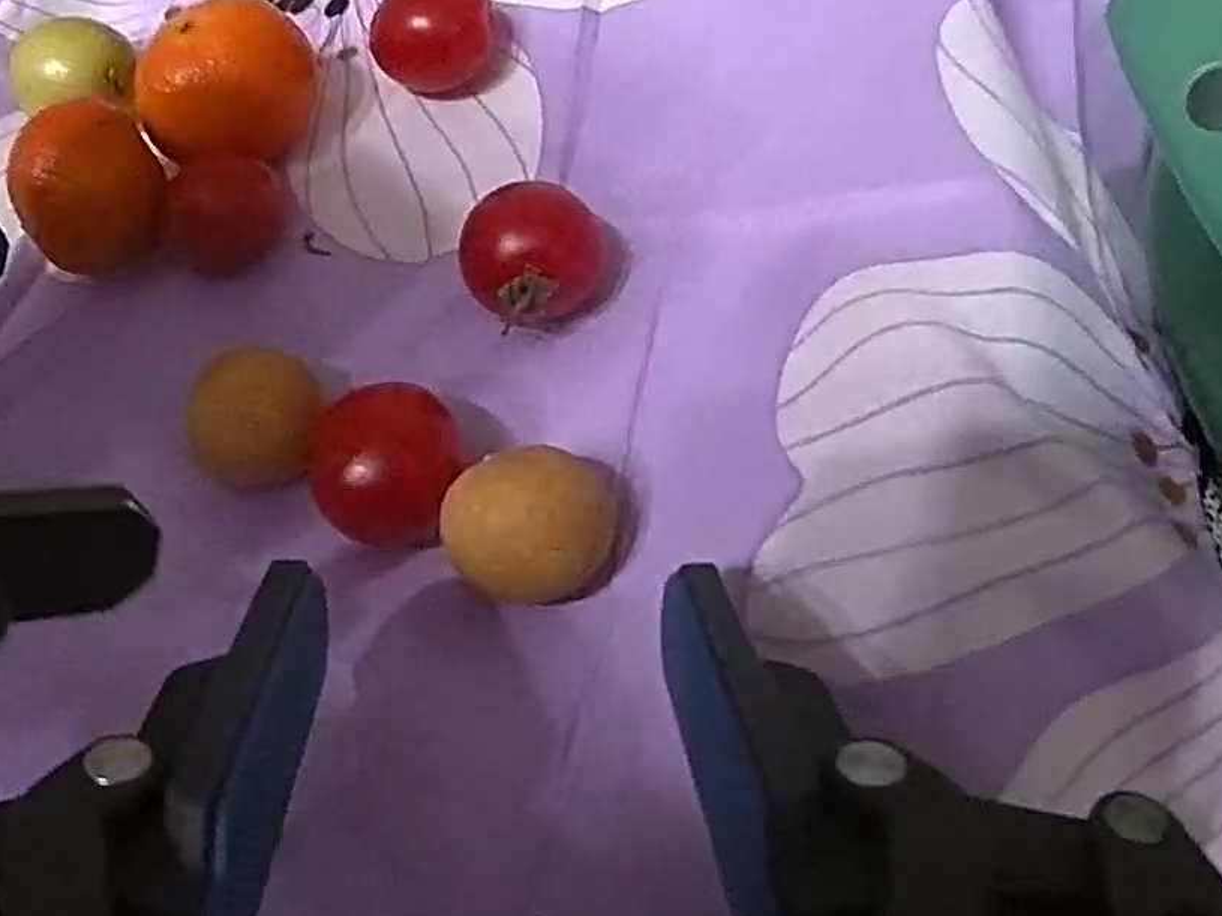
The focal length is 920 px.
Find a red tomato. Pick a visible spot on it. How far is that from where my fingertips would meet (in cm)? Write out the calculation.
Where the fingertips would meet: at (512, 608), depth ≈ 12.9 cm
Red tomato: at (381, 460), depth ≈ 14.6 cm
Ahead = object depth − fingertip depth = 14.6 − 12.9 = 1.7 cm
Right of the fingertips ≈ -2.1 cm
Down from the fingertips ≈ -2.0 cm
Distance = √(ahead² + right² + down²) = √(1.7² + (-2.1)² + (-2.0)²) = 3.4 cm
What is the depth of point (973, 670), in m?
0.102
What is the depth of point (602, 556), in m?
0.140
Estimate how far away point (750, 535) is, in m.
0.139
